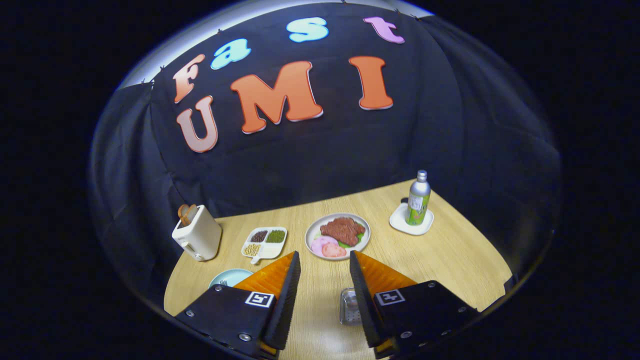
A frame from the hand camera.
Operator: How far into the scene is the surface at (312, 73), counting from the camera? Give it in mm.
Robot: Roughly 491 mm.
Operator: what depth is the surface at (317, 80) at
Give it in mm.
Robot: Roughly 510 mm.
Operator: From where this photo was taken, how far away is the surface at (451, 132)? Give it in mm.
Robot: Its depth is about 591 mm.
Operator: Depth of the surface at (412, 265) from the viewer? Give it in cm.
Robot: About 33.6 cm.
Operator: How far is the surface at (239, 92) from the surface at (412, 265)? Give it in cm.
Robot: Roughly 93.0 cm.
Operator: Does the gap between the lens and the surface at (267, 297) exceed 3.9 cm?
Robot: Yes.
